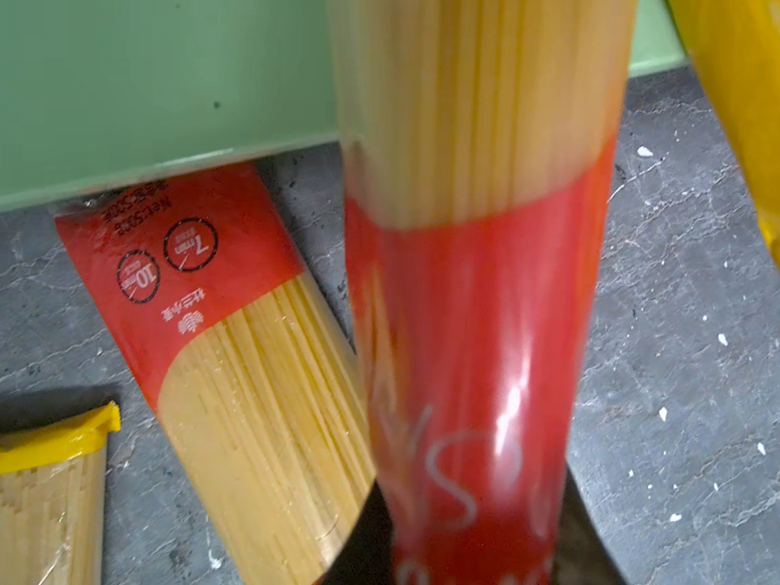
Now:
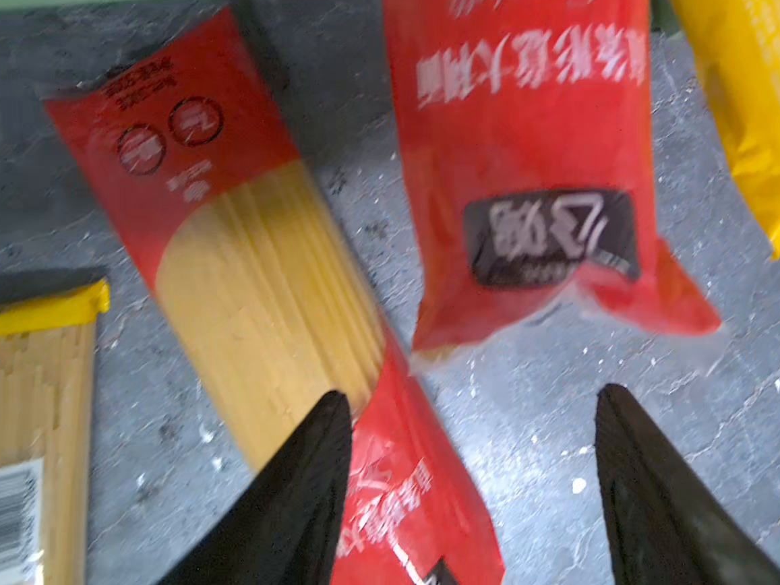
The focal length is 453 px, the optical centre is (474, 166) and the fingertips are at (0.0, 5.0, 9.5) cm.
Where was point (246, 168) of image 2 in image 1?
[240, 294]
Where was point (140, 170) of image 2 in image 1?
[138, 298]
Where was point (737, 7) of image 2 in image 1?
out of view
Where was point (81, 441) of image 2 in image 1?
[90, 575]
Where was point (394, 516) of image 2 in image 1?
out of view
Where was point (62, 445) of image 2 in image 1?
[69, 581]
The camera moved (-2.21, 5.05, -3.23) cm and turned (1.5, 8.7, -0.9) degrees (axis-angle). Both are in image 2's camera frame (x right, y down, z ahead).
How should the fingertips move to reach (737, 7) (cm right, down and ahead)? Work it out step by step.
Same point in image 1: out of view, so can't triangulate
Estimated depth: about 13.9 cm
Right of the camera: about 8.1 cm
Down from the camera: about -4.5 cm
From the fingertips = (right, down, depth) - fingertips = (8.1, -4.5, 13.9) - (0.0, 5.0, 9.5) = (8.1, -9.5, 4.4) cm
Between the fingers? no
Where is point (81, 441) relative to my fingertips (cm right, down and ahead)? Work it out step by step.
Same point in image 1: (90, 575)
Lens distortion: small
With the camera's turn undone = (90, 575) rotated by (-1.5, -8.7, 0.9) degrees = (-69, 661)
Disparity in y = 661 - 441 = 220 px
Pixels from centre = 661 - 166 = 495 px
Depth = (focal length * move down - pixels from centre * move ahead) / disparity = (453 * 5.05 - 495 * (-3.23)) / 220 = (2287.65 - (-1598.85)) / 220 = 3886.5 / 220 = 17.7 cm
Right of the camera: about -15.4 cm
Down from the camera: about 10.1 cm
From the fingertips = (right, down, depth) - fingertips = (-15.4, 10.1, 17.7) - (0.0, 5.0, 9.5) = (-15.4, 5.1, 8.2) cm
Between the fingers? no
